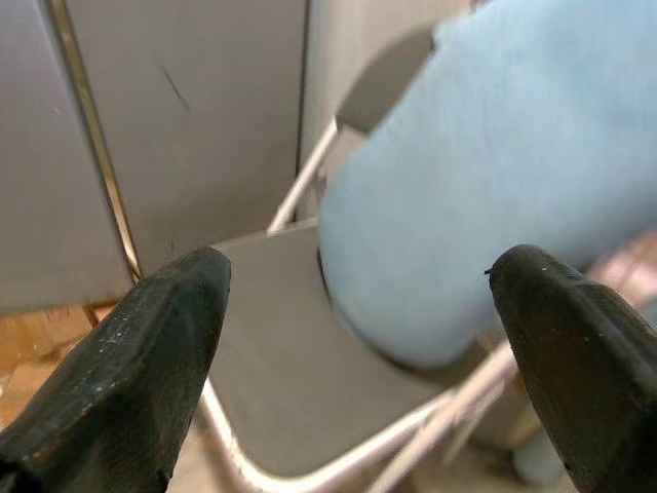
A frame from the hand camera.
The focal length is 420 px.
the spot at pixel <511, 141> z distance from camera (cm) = 35.4
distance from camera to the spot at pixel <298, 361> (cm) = 49.2
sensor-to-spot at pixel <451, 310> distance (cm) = 40.3
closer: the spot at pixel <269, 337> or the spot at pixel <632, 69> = spot at pixel <632, 69>
